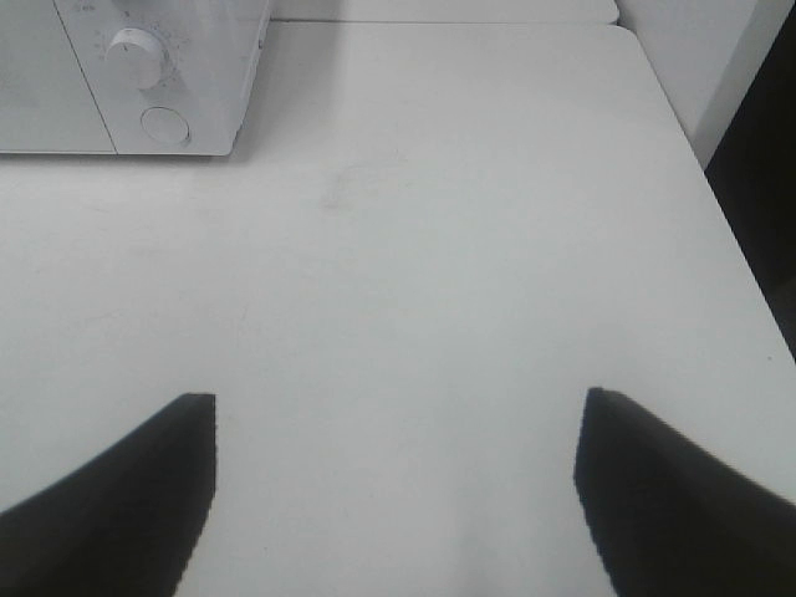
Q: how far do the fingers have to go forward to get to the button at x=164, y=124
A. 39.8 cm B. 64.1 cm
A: A
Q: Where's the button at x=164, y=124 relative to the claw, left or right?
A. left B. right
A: A
